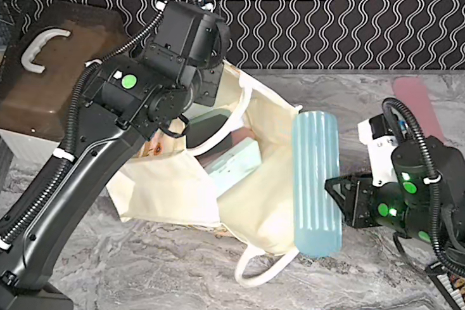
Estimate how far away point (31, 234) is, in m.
0.43
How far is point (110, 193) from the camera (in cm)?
91.7
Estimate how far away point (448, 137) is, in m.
1.10
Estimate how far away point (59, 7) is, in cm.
111.6
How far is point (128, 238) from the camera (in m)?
0.94
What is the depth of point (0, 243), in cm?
43.0
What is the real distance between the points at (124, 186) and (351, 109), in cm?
59.0
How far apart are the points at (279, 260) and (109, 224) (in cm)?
35.2
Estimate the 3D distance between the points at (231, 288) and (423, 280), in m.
0.36
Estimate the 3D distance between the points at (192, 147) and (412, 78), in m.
0.68
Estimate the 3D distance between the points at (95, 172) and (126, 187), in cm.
44.9
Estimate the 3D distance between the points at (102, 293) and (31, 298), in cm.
47.8
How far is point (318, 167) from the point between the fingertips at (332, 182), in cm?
3.0
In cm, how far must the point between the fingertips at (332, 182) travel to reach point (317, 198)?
3.3
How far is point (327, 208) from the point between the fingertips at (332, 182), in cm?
3.8
